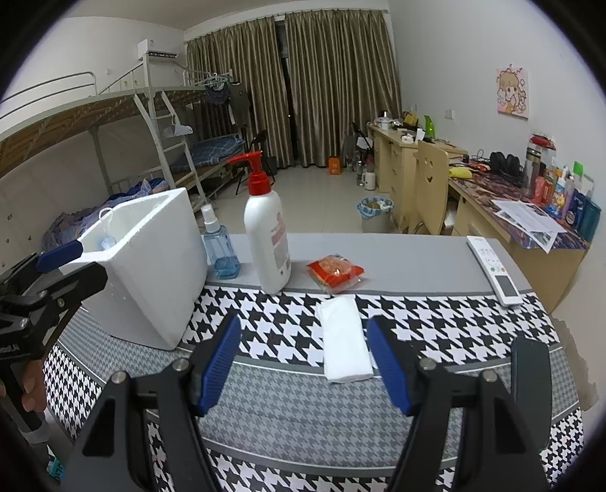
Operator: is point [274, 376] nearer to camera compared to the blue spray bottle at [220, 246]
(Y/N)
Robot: Y
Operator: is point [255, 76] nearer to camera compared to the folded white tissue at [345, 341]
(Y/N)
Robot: N
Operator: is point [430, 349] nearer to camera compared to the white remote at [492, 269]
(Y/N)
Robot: Y
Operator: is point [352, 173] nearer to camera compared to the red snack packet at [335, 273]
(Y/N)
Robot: N
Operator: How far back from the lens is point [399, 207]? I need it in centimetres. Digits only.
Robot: 172.2
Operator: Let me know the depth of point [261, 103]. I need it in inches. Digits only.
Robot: 118.6
